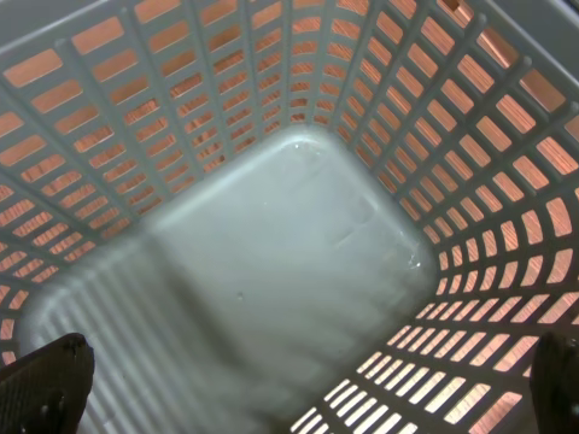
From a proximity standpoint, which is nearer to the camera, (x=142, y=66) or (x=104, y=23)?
(x=104, y=23)

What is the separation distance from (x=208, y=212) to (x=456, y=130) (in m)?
0.24

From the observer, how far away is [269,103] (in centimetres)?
35.7

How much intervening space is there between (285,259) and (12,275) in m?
0.23

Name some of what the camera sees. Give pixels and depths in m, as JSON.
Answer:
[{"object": "grey plastic lattice basket", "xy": [313, 72], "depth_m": 0.342}]

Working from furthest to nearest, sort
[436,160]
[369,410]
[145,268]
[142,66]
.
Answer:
[145,268]
[436,160]
[369,410]
[142,66]

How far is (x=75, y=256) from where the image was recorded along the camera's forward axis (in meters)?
0.36

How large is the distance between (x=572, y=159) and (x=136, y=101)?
0.27 meters

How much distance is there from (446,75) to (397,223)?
0.17 m

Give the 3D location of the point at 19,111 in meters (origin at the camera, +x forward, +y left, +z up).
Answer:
(0.218, 0.148, 0.058)

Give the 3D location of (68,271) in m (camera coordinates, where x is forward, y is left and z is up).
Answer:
(0.363, 0.203, -0.050)

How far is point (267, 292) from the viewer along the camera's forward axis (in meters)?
0.38

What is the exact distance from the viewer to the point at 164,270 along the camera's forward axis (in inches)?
14.93

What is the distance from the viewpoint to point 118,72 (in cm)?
23.6

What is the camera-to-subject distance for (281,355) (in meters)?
0.36

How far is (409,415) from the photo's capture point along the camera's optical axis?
0.23m

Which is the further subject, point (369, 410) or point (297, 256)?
point (297, 256)

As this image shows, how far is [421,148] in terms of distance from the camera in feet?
1.04
